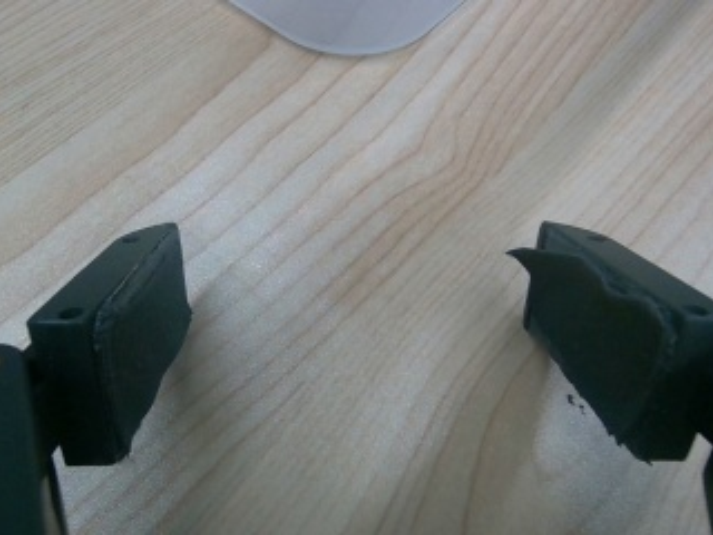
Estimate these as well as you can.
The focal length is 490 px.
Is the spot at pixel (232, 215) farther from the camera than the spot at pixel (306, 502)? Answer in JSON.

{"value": true}

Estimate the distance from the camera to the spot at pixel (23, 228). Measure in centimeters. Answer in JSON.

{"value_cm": 10.9}

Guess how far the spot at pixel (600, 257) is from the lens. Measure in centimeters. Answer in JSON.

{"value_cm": 7.8}

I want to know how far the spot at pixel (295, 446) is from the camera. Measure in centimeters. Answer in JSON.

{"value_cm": 9.5}

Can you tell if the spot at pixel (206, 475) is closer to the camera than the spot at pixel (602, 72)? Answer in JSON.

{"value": true}

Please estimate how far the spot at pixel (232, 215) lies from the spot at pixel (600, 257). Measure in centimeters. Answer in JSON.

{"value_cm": 7.8}

